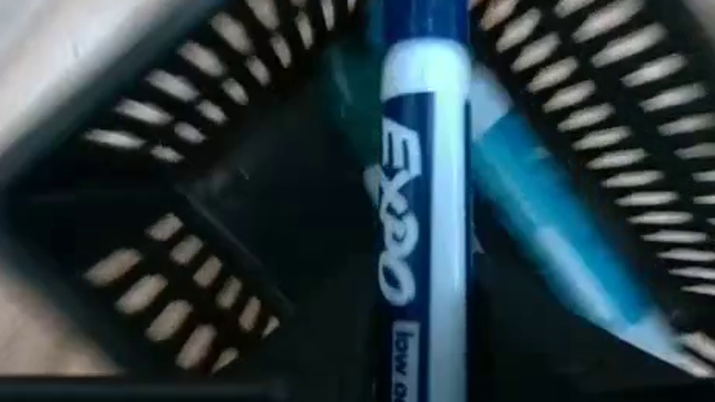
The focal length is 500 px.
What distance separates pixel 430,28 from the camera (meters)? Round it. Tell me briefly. The depth of pixel 430,28 is 0.09 meters.
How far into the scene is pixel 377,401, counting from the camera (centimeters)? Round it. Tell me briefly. Pixel 377,401 lies at roughly 9 centimeters from the camera.
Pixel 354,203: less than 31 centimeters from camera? Yep
